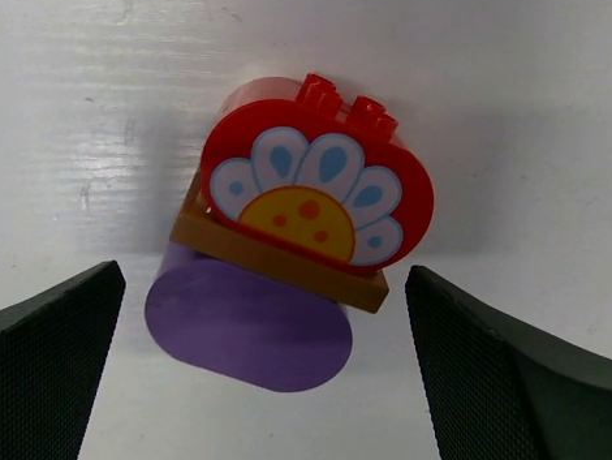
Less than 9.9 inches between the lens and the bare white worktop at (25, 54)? yes
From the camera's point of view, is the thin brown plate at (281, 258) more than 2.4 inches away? yes
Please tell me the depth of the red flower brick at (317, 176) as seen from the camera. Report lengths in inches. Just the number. 5.1
